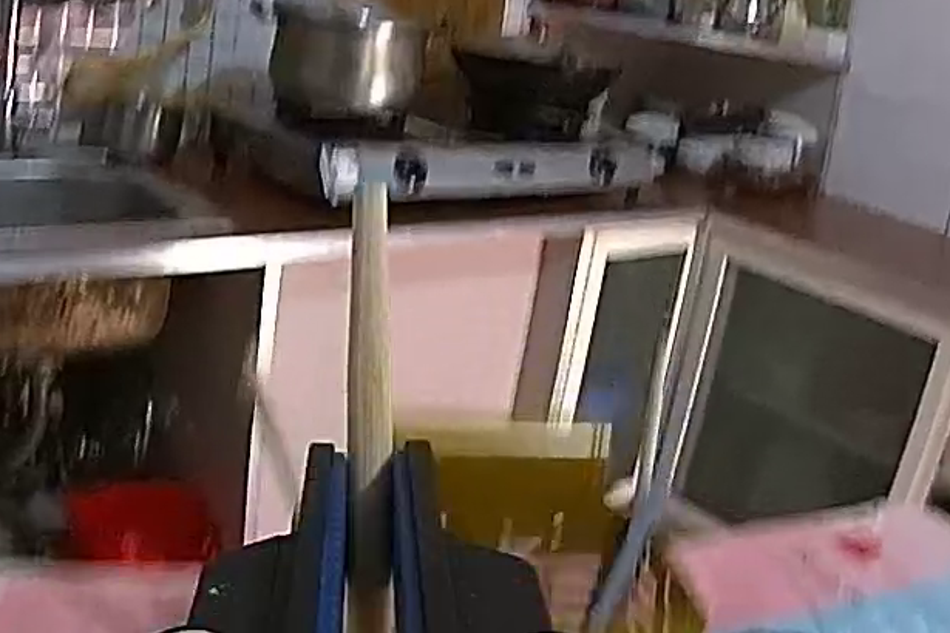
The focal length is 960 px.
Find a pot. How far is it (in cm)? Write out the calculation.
Position in the image: (345, 60)
Edges: (272, 46), (424, 50)
Span in pixels = sqrt((424 - 272)^2 + (50 - 46)^2) = 152 px
Real span ≈ 23.0 cm
Depth = focal length * real span / span in pixels = 960 * 23.0 / 152 = 145.3 cm
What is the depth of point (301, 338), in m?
1.29
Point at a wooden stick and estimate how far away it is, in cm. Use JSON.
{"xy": [369, 297], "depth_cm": 14.6}
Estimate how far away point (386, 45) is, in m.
1.41
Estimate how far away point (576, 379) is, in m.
1.62
